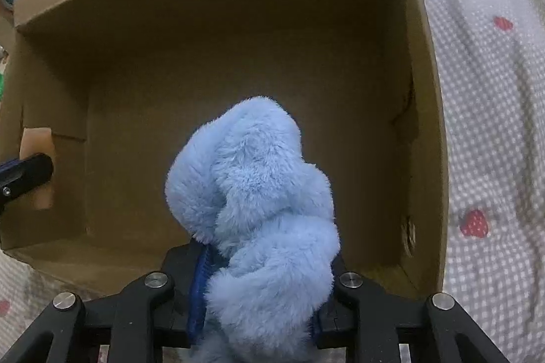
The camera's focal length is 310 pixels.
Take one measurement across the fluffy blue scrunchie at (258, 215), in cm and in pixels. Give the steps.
Physical span ≈ 4.2 cm
Opposite edges: (201, 250), (339, 236)
Span in the image = sqrt((339 - 201)^2 + (250 - 236)^2) = 139 px
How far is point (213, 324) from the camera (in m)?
0.075
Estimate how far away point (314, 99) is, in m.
0.218
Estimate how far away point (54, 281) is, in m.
0.214
